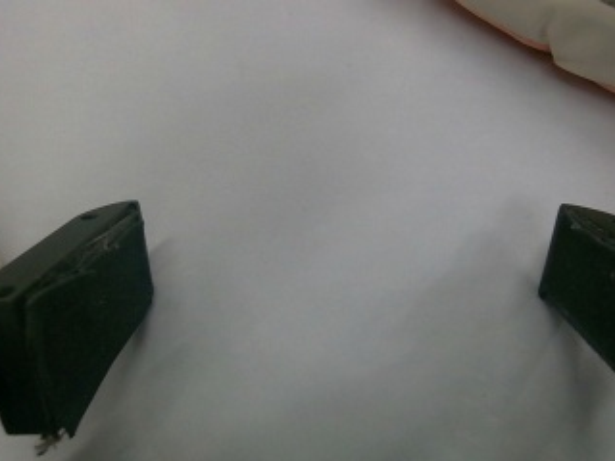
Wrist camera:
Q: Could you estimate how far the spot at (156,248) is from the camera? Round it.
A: 10 cm
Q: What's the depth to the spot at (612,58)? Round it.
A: 11 cm
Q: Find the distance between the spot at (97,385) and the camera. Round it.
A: 7 cm
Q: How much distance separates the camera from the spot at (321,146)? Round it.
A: 12 cm
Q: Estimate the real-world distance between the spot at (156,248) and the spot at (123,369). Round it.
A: 3 cm
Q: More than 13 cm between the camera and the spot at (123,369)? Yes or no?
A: no
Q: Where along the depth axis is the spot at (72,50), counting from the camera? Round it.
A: 13 cm
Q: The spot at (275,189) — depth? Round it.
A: 11 cm
